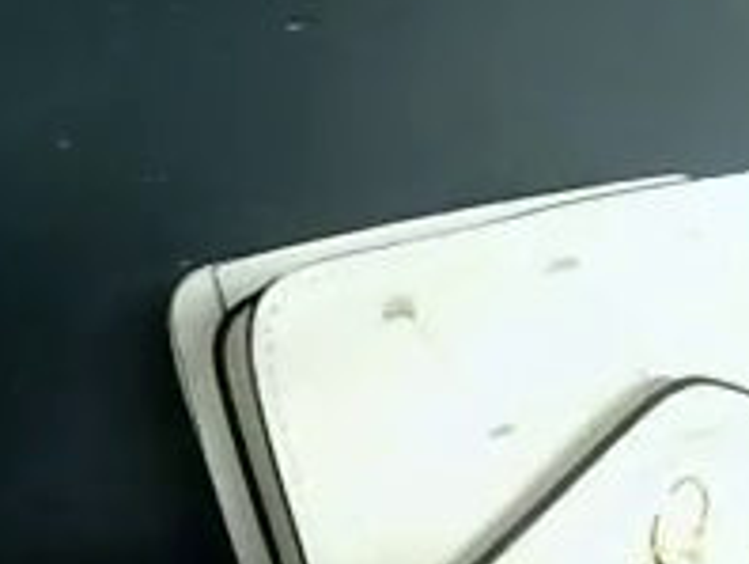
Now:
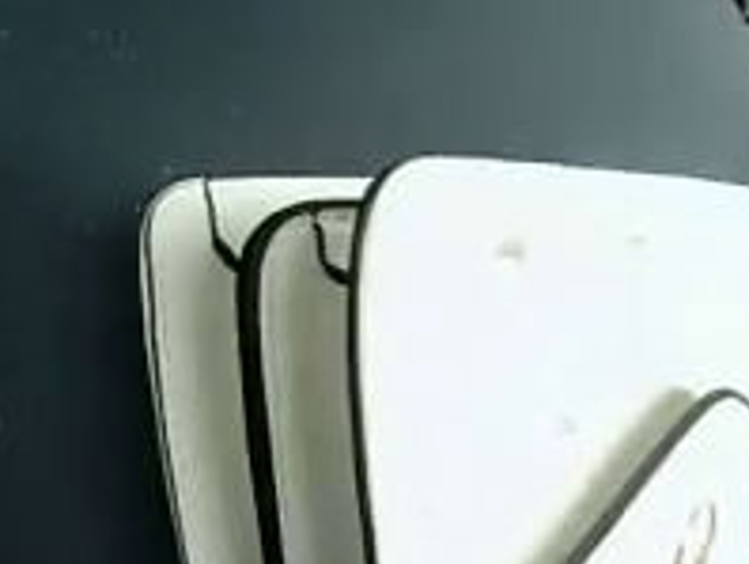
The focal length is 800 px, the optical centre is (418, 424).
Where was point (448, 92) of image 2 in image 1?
[453, 120]
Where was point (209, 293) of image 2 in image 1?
[224, 343]
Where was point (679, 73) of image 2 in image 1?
out of view
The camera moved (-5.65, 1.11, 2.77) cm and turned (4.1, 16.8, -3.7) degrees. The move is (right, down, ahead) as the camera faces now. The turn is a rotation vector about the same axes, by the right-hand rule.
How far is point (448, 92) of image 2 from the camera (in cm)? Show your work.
In image 1: (453, 120)
Lens distortion: too large to triangulate
Depth by eye ≈ 19.0 cm
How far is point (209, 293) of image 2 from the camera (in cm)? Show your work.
In image 1: (224, 343)
Lens distortion: small
Without the rotation = (224, 343) rotated by (-4.1, -16.8, 3.7) degrees = (-45, 372)
Disparity in x = -45 - 209 = -254 px
Pixels from centre = -45 - 418 = -463 px
Depth = (focal length * move right - pixels from centre * move ahead) / disparity = (800 * (-5.65) - (-463) * 2.77) / (-254) = (-4520 - (-1282.51)) / (-254) = -3237.49 / (-254) = 12.7 cm
